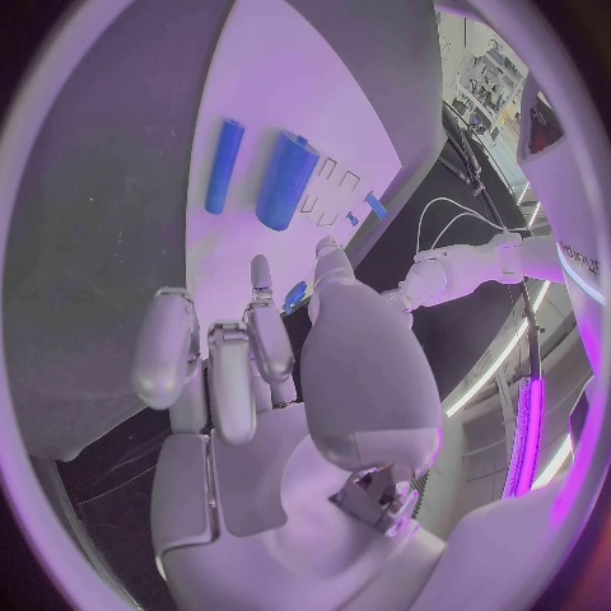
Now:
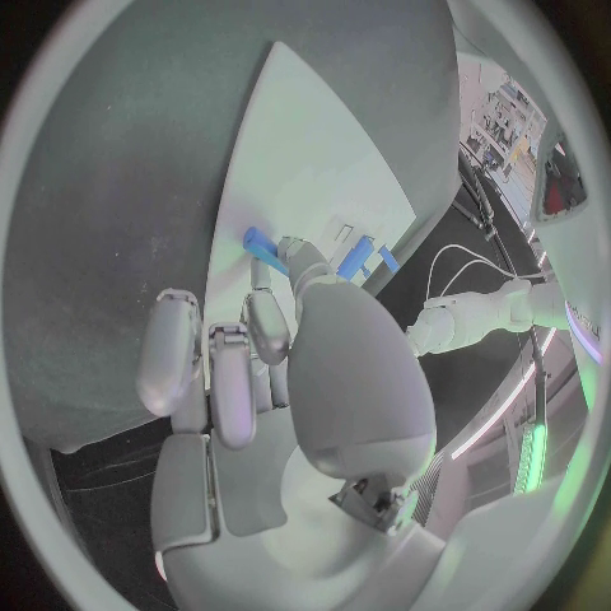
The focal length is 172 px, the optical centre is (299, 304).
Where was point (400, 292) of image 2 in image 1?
[391, 244]
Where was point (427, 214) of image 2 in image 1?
[413, 164]
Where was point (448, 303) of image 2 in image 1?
[439, 256]
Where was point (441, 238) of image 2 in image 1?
[429, 192]
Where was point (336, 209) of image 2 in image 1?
[318, 147]
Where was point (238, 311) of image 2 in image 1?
[224, 264]
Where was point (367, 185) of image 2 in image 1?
[348, 123]
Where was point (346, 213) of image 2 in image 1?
[329, 152]
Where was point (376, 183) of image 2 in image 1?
[357, 122]
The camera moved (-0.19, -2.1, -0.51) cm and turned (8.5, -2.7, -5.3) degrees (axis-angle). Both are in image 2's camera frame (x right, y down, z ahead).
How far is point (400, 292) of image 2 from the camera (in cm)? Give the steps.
Same point in image 1: (391, 244)
Lens distortion: too large to triangulate
Estimated depth ≈ 73.9 cm
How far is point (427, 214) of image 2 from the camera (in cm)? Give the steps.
Same point in image 1: (413, 164)
Lens distortion: too large to triangulate
Estimated depth ≈ 36.9 cm
